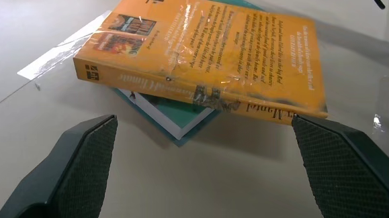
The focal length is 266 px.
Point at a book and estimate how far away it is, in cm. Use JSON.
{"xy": [199, 48], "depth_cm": 26.7}
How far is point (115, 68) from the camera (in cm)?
24.6
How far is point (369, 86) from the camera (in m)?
0.324
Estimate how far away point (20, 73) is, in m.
0.292
